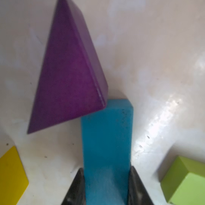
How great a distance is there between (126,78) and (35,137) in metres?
0.080

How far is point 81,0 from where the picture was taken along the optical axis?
0.068 m

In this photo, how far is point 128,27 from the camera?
7.0cm

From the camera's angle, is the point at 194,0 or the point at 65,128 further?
the point at 65,128

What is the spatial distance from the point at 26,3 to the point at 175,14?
0.081 meters

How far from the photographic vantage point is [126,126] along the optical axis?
0.073 meters

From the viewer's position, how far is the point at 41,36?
76 millimetres

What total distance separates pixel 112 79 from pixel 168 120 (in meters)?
0.046

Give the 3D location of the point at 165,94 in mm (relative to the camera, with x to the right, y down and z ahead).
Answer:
(40, -5, 80)

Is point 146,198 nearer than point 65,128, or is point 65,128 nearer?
point 146,198

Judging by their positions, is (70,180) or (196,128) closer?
(196,128)

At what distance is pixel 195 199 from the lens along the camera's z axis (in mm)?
87

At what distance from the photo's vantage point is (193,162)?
0.295 feet

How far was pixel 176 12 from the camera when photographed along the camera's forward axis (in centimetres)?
6.5

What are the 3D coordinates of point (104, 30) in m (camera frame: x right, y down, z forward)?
(0.001, -0.038, 0.072)

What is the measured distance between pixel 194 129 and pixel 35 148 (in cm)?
11.9

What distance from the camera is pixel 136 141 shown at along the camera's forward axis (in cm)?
9.3
